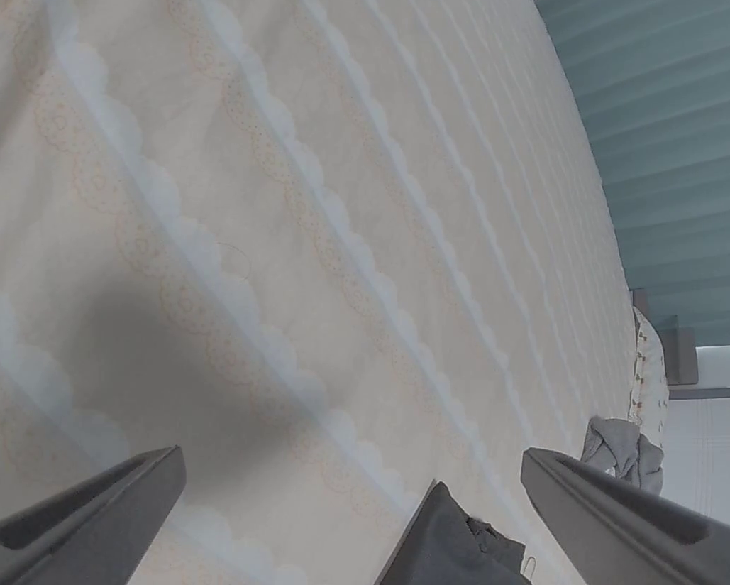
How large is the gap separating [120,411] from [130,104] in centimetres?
11.8

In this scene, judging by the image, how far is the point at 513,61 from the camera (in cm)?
49.8

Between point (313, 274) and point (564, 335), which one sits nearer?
point (313, 274)

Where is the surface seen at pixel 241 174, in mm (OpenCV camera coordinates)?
(-56, -53, 157)

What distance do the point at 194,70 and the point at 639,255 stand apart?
1.812 m

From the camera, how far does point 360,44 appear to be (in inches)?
8.86

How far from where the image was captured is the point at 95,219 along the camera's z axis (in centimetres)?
11.1

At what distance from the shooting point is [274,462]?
15.6cm

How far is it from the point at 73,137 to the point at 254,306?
0.327ft

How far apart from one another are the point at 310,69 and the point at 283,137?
5.4 cm

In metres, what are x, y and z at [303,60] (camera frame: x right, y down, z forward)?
(-0.034, -0.133, 0.187)

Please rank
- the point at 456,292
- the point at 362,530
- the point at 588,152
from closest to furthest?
1. the point at 362,530
2. the point at 456,292
3. the point at 588,152

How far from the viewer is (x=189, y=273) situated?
5.39 inches

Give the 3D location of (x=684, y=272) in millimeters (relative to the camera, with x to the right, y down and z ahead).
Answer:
(1412, -78, 1327)

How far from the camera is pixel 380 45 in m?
0.241

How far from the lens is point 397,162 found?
0.241 metres

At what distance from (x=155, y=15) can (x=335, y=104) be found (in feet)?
0.361

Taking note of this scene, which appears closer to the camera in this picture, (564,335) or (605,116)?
(564,335)

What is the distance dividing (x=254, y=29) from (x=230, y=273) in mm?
132

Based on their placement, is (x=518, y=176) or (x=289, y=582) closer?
(x=289, y=582)

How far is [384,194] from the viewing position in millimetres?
227

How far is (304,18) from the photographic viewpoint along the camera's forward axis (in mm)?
189

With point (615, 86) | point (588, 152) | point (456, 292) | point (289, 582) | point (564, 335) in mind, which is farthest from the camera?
point (615, 86)
